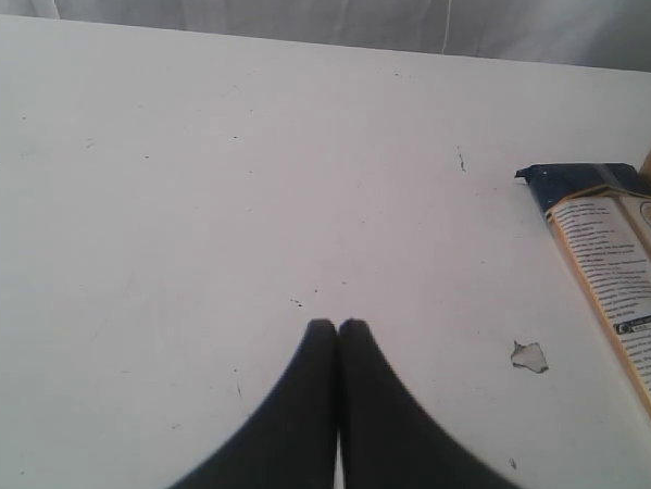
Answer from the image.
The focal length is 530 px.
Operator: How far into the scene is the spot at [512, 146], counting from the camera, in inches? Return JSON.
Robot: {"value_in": 20.1}
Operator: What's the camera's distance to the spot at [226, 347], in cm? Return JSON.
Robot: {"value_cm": 30.4}
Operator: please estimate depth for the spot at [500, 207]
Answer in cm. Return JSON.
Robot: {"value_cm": 43.0}
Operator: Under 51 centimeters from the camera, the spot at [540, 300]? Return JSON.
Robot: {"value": true}
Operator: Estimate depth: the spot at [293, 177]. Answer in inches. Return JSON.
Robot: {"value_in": 17.4}
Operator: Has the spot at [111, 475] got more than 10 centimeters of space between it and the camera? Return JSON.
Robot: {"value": true}
